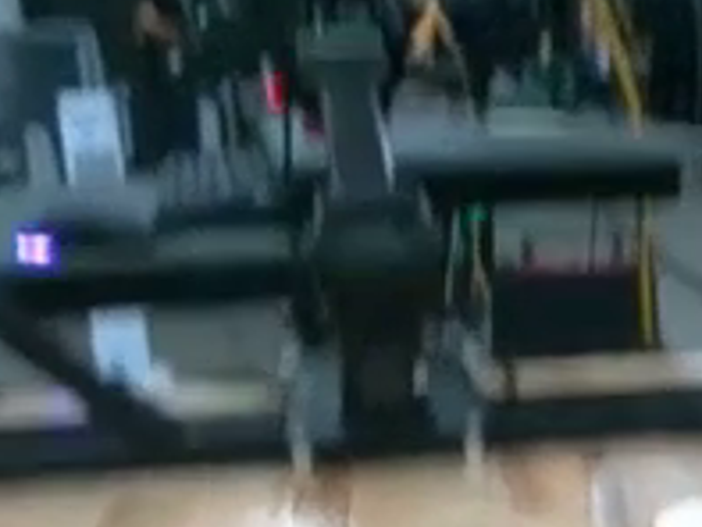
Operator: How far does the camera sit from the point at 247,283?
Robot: ~1157 mm
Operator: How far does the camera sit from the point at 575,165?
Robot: ~1212 mm
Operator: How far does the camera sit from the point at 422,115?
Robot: ~1514 mm
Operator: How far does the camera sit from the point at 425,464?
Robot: ~734 mm
